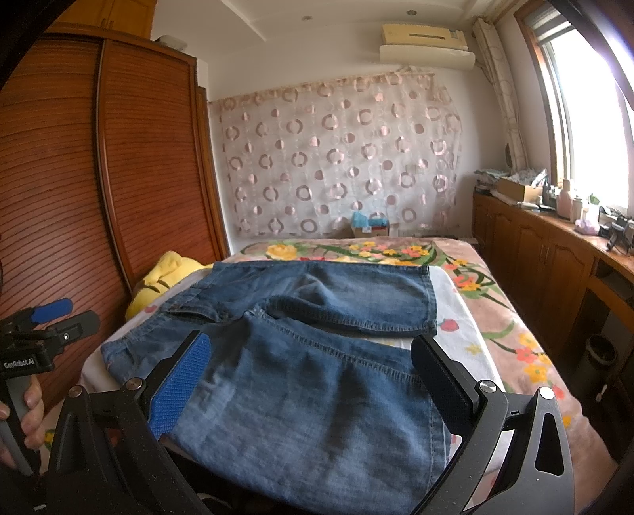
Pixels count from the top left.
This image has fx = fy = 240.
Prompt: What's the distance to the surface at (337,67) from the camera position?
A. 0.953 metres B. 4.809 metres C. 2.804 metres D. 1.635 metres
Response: D. 1.635 metres

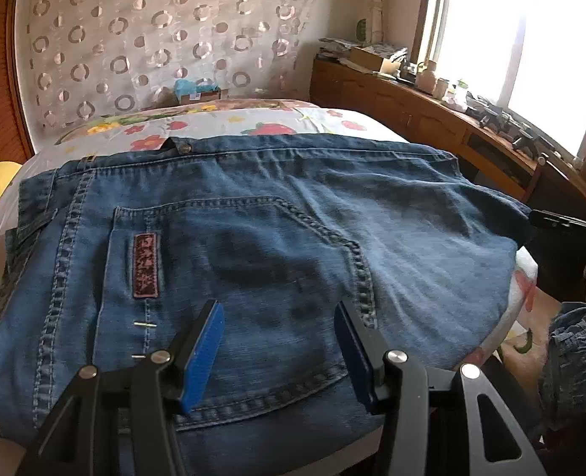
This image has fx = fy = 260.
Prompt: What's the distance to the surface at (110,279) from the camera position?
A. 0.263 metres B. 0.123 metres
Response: B. 0.123 metres

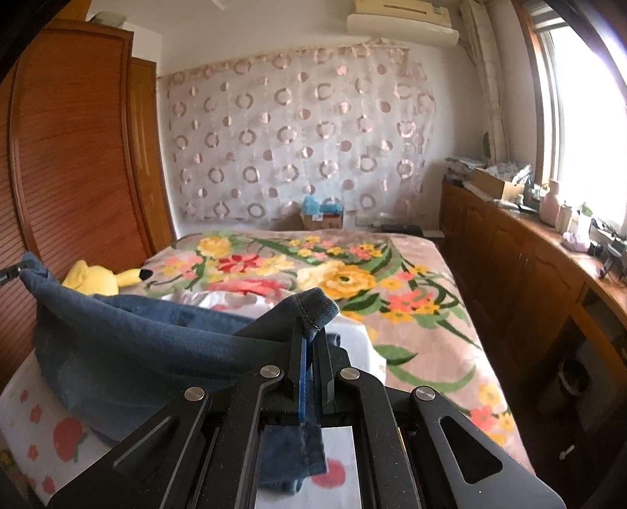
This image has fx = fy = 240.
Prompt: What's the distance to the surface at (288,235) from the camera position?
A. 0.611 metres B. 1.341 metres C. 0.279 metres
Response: B. 1.341 metres

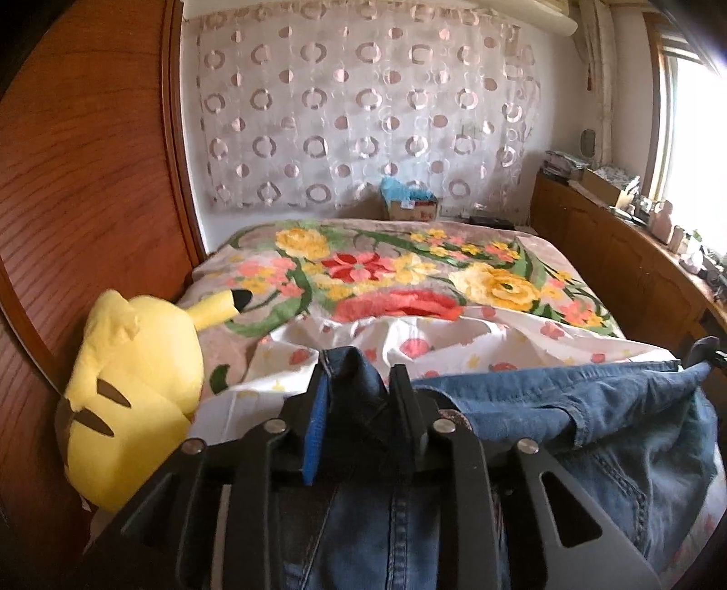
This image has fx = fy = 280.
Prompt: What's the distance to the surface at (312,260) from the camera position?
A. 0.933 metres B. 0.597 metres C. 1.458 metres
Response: A. 0.933 metres

